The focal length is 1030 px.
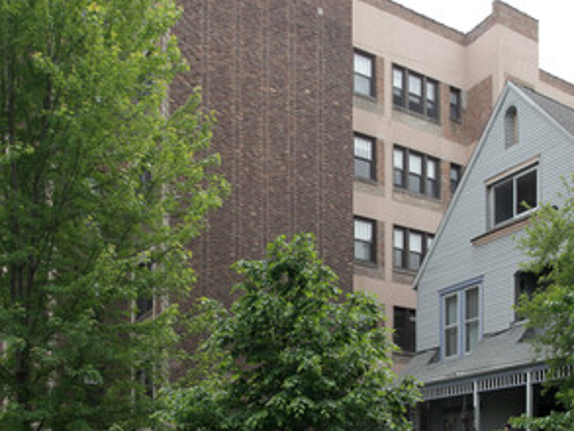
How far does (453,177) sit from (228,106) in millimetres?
12648

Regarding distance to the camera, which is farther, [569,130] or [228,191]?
[569,130]

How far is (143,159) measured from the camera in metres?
17.4

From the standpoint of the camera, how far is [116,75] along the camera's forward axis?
16.6 meters

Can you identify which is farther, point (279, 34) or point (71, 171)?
point (279, 34)

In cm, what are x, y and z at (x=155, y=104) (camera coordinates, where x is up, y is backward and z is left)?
(195, -1797, 231)

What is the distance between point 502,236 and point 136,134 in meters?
11.9

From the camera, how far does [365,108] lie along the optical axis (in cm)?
3908

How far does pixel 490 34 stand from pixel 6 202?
96.0 ft

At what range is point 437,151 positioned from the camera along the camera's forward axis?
41526 millimetres

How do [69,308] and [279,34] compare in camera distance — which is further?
[279,34]

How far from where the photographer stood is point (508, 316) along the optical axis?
25618mm

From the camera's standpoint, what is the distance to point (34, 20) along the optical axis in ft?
53.6

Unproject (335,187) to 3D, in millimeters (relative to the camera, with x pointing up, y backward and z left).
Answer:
(1018, -36524, -1738)

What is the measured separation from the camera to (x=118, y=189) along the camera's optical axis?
55.7 feet

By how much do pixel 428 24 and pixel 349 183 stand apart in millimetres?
9152

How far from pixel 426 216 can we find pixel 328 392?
91.7 feet

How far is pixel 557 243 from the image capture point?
17218mm

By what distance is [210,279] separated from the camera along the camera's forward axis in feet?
103

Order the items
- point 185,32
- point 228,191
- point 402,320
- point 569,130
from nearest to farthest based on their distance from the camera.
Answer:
point 228,191 < point 569,130 < point 185,32 < point 402,320

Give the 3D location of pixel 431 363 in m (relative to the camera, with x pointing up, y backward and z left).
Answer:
(-3.99, -27.95, -3.91)

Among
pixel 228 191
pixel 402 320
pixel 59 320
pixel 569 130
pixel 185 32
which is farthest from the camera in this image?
pixel 402 320

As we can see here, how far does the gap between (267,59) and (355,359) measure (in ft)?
74.2
